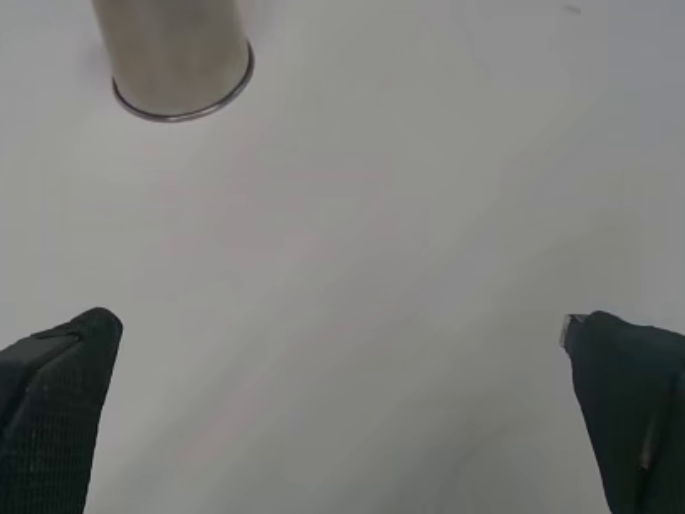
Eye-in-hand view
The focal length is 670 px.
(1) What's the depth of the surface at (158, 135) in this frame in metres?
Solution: 0.260 metres.
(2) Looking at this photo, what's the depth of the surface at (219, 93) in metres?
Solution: 0.265 metres.
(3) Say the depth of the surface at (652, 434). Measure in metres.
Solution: 0.079 metres.
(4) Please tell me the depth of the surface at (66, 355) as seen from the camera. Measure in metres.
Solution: 0.079 metres.
